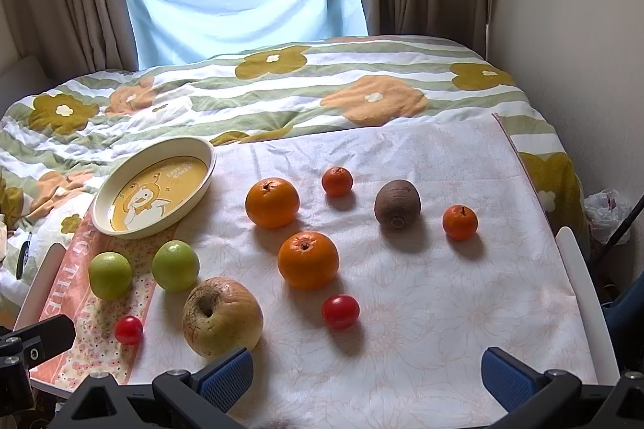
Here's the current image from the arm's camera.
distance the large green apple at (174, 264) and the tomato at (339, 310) 17.4 cm
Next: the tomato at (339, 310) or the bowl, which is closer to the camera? the tomato
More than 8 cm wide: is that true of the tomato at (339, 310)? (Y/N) N
